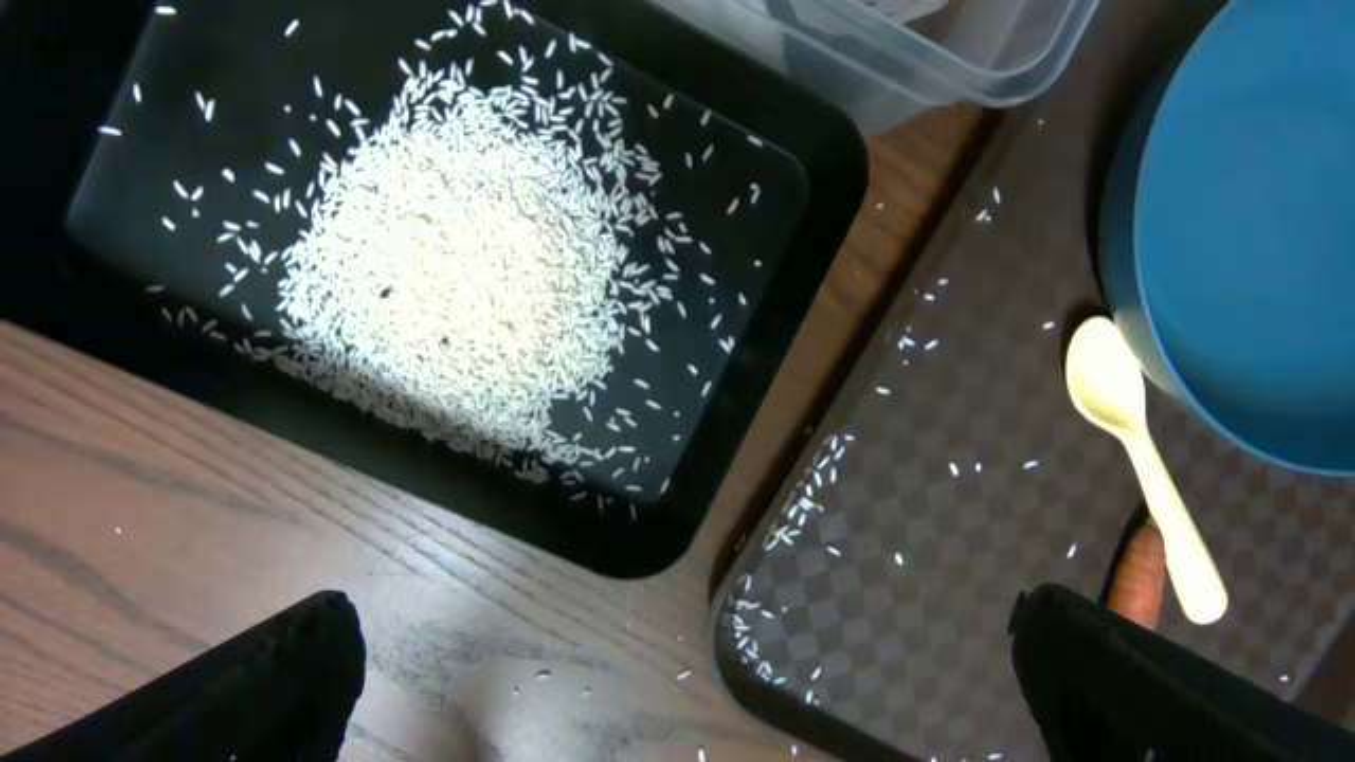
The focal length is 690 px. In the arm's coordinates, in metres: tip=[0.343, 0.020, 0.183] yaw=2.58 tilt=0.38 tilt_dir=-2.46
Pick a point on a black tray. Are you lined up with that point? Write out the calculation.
Black tray: pixel (77, 299)
Where the gripper would land: (621, 419)
Offset right in the image ≈ -0.198 m
Offset up in the image ≈ 0.047 m
Image right, in the arm's axes = (cos(yaw), sin(yaw)) = (cos(2.58), sin(2.58)) = (-0.846, 0.533)
Image up, in the arm's axes = (-sin(yaw), cos(yaw)) = (-0.533, -0.846)
Move = offset right × image right + offset up × image up = -0.198 × (-0.846, 0.533) + 0.047 × (-0.533, -0.846) = (0.142, -0.145) m
Target = tip + move = (0.343, 0.020) + (0.142, -0.145) = (0.485, -0.125) m
Distance to move = √(0.142² + (-0.145)²) = 0.203 m
Lined up (within 0.02 m)? 0.203 ≥ 0.02, so no
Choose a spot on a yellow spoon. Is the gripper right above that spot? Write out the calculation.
Yellow spoon: pixel (1108, 392)
Where the gripper would land: (621, 419)
Offset right in the image ≈ 0.207 m
Offset up in the image ≈ 0.012 m
Image right, in the arm's axes = (cos(yaw), sin(yaw)) = (cos(2.58), sin(2.58)) = (-0.846, 0.533)
Image up, in the arm's axes = (-sin(yaw), cos(yaw)) = (-0.533, -0.846)
Move = offset right × image right + offset up × image up = 0.207 × (-0.846, 0.533) + 0.012 × (-0.533, -0.846) = (-0.182, 0.100) m
Target = tip + move = (0.343, 0.020) + (-0.182, 0.100) = (0.161, 0.120) m
Distance to move = √((-0.182)² + 0.100²) = 0.208 m
Lined up (within 0.02 m)? 0.208 ≥ 0.02, so no
